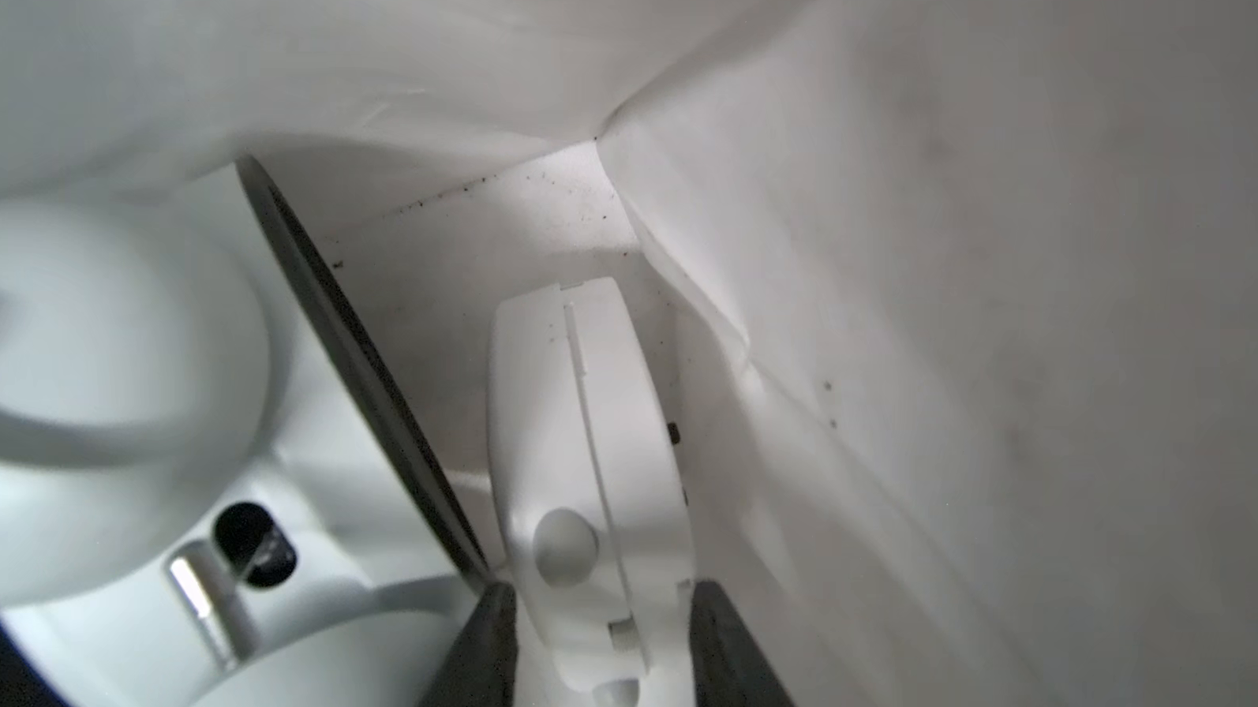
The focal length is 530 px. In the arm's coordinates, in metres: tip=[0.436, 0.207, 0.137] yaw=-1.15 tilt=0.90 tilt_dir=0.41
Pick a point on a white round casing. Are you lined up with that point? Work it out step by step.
White round casing: pixel (577, 456)
Going straight down, the gripper lands at: (589, 606)
Gap right in the picture ≈ -0.003 m
Gap up in the picture ≈ 0.028 m
Picture right, in the arm's axes = (cos(yaw), sin(yaw)) = (cos(-1.15), sin(-1.15)) = (0.408, -0.913)
Picture up, in the arm's axes = (-sin(yaw), cos(yaw)) = (0.913, 0.408)
Move = gap right × picture right + gap up × picture up = -0.003 × (0.408, -0.913) + 0.028 × (0.913, 0.408) = (0.024, 0.014) m
Goal = tip + move = (0.436, 0.207) + (0.024, 0.014) = (0.460, 0.221) m
Length of the move = √(0.024² + 0.014²) = 0.028 m
Lined up (within 0.02 m)? 0.028 ≥ 0.02, so no
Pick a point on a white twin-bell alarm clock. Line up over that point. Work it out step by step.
White twin-bell alarm clock: pixel (50, 381)
Going straight down, the gripper lands at: (589, 606)
Gap right in the picture ≈ -0.070 m
Gap up in the picture ≈ 0.026 m
Picture right, in the arm's axes = (cos(yaw), sin(yaw)) = (cos(-1.15), sin(-1.15)) = (0.408, -0.913)
Picture up, in the arm's axes = (-sin(yaw), cos(yaw)) = (0.913, 0.408)
Move = gap right × picture right + gap up × picture up = -0.070 × (0.408, -0.913) + 0.026 × (0.913, 0.408) = (-0.005, 0.075) m
Goal = tip + move = (0.436, 0.207) + (-0.005, 0.075) = (0.431, 0.282) m
Length of the move = √((-0.005)² + 0.075²) = 0.075 m
Lined up before the move (within 0.02 m)? 0.075 ≥ 0.02, so no
